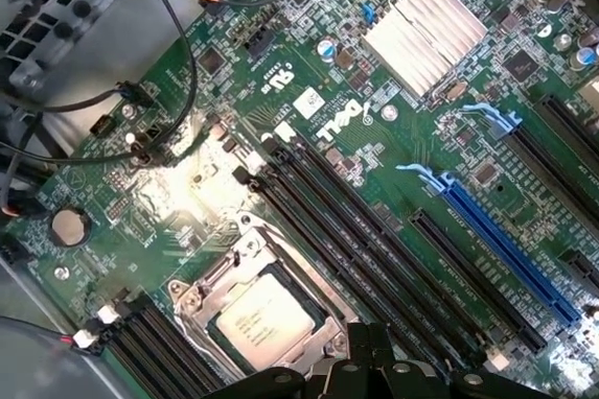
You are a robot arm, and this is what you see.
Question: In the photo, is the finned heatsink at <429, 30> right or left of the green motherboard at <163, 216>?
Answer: right

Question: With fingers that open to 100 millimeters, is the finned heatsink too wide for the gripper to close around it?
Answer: no

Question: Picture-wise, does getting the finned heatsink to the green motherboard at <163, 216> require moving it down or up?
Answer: down

